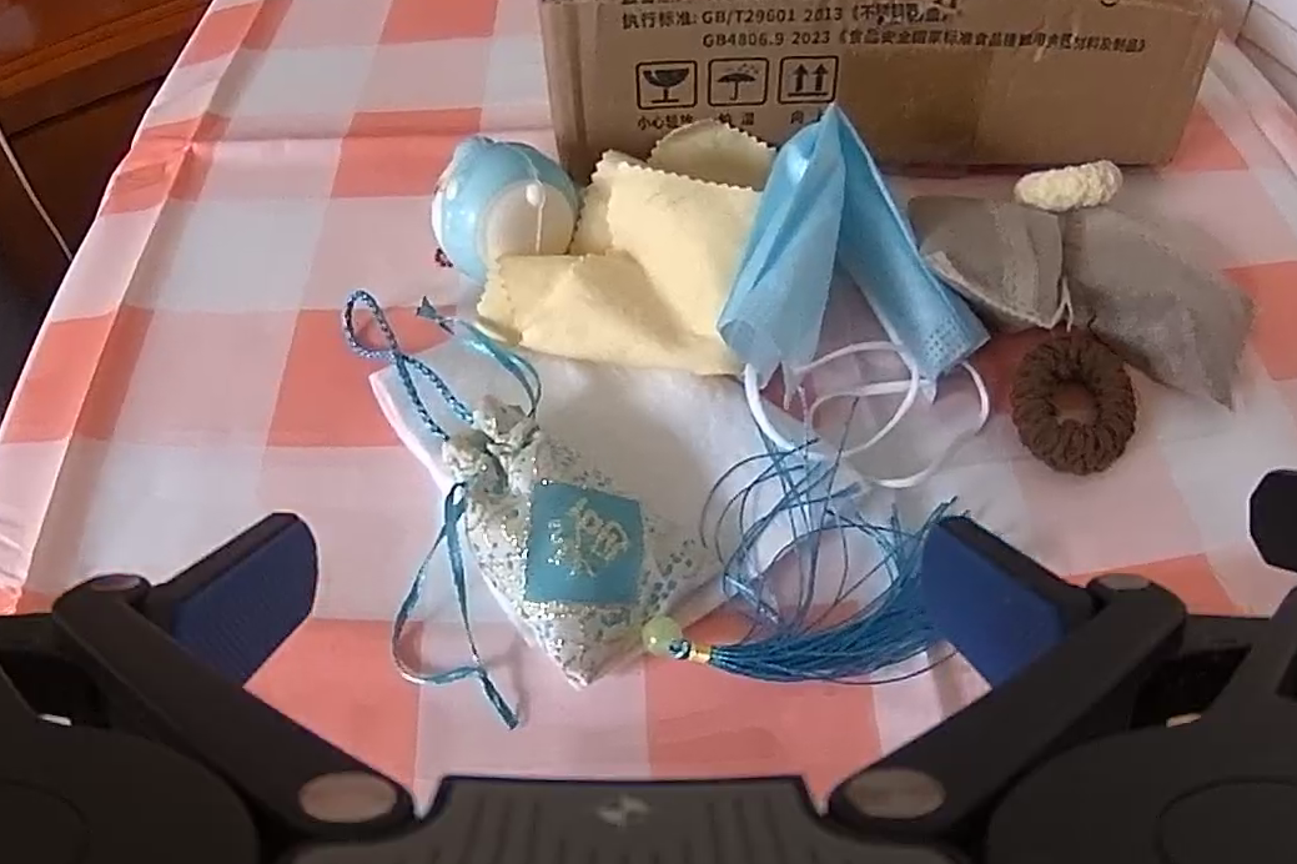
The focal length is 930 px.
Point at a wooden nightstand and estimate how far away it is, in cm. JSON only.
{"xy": [80, 36], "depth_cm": 56.8}
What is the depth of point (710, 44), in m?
0.30
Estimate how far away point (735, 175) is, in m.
0.33
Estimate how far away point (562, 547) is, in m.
0.21
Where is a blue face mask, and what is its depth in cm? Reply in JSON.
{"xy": [829, 211], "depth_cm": 25.4}
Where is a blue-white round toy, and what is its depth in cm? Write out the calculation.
Position in the image: (503, 200)
Edge pixels: (434, 200), (573, 228)
Size in pixels = √((573 - 434)² + (228 - 200)²) = 142 px
Physical size ≈ 4.5 cm
Depth = focal length × physical size / size in pixels = 930 × 4.5 / 142 = 29.5 cm
